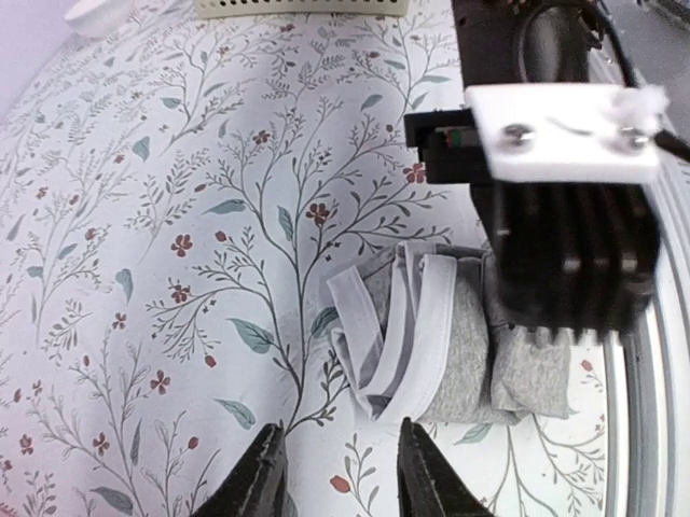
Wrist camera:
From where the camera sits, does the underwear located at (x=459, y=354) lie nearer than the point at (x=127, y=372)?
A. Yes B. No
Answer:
A
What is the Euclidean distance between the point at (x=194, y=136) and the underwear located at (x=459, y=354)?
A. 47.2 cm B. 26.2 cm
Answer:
B
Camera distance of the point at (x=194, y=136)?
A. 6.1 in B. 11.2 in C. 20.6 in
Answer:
B
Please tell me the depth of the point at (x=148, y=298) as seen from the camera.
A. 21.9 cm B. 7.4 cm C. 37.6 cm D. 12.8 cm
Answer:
A
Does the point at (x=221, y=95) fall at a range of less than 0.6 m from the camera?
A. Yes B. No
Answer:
A
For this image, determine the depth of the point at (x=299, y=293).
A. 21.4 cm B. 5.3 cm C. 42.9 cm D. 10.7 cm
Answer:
A
